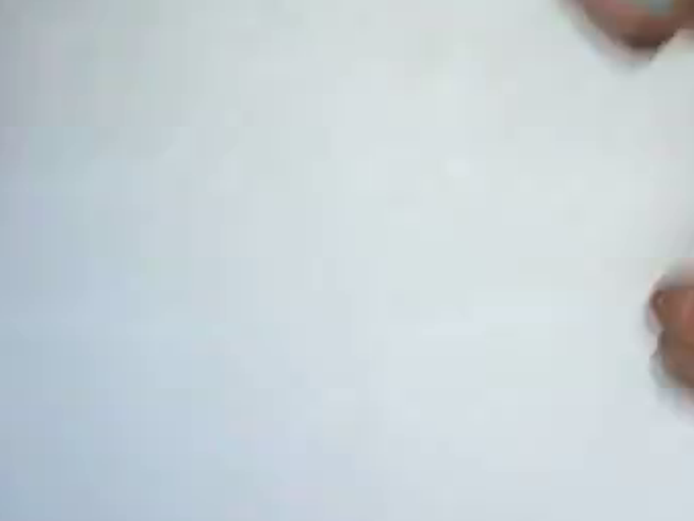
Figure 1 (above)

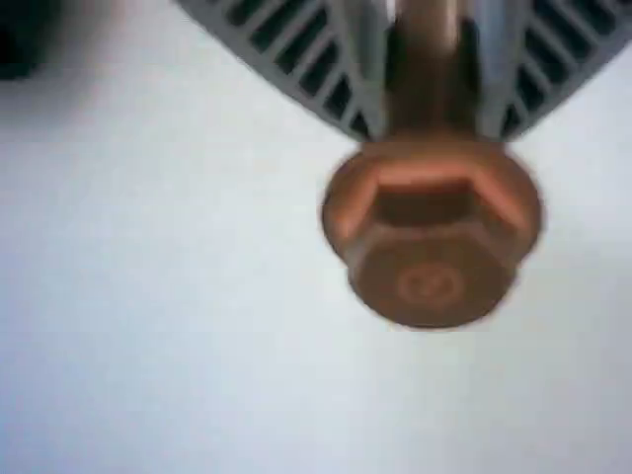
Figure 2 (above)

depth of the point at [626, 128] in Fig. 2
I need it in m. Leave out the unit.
0.116
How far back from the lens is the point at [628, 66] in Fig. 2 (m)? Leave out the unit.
0.109
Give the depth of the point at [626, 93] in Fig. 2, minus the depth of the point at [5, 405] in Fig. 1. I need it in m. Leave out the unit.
-0.095
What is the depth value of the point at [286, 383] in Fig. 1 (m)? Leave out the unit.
0.212
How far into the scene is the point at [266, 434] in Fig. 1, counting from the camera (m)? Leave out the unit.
0.207
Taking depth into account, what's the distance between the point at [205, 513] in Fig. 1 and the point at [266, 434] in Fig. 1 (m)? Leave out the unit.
0.020
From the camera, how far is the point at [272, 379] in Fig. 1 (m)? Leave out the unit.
0.212
